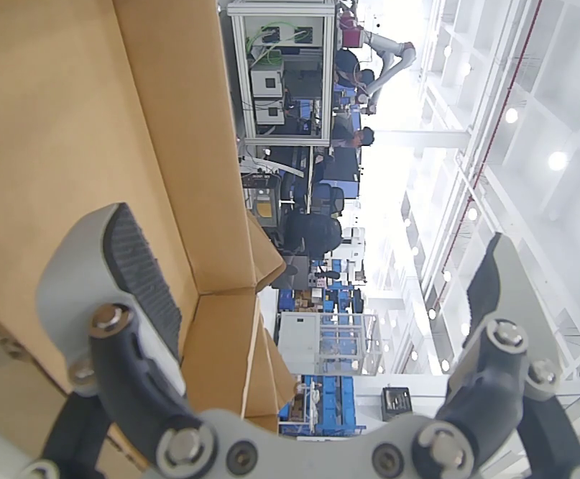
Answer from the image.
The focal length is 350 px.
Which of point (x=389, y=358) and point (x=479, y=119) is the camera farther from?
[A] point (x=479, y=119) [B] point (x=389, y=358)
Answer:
B
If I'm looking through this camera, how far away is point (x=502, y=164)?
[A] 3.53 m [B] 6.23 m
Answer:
A
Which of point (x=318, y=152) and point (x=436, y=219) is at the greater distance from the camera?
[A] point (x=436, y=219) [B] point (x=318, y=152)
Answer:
A
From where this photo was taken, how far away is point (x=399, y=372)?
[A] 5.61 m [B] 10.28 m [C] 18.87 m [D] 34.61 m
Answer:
A
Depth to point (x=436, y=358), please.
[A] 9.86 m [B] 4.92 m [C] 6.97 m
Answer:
B
